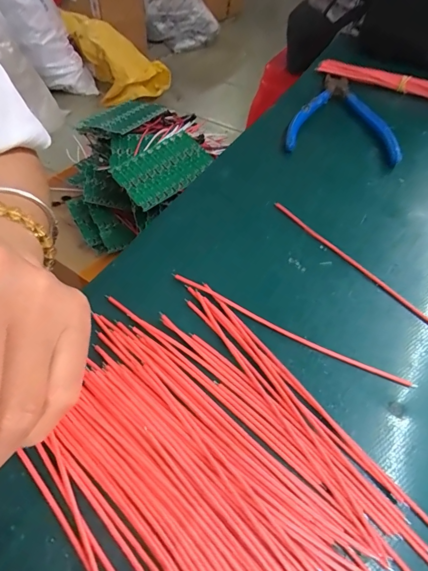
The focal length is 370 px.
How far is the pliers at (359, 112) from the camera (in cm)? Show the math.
Edges: (284, 138), (402, 154)
True size across the line of sight ≈ 11.3 cm
Size in pixels = √((402 - 284)² + (154 - 138)²) = 119 px
Depth = focal length · true size / size in pixels = 370 · 11.3 / 119 = 35.1 cm
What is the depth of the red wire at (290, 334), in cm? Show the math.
Edges: (174, 276), (405, 386)
True size across the line of sight ≈ 14.4 cm
Size in pixels = √((405 - 174)² + (386 - 276)²) = 256 px
Depth = focal length · true size / size in pixels = 370 · 14.4 / 256 = 20.8 cm
